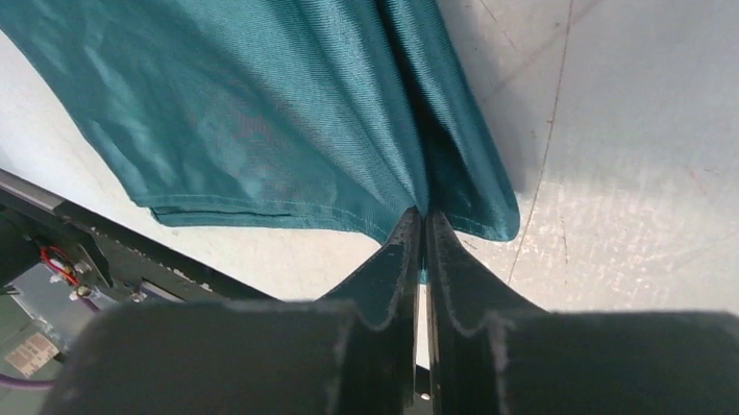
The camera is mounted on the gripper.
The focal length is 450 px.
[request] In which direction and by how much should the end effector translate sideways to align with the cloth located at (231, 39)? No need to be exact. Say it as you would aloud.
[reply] Three inches left.
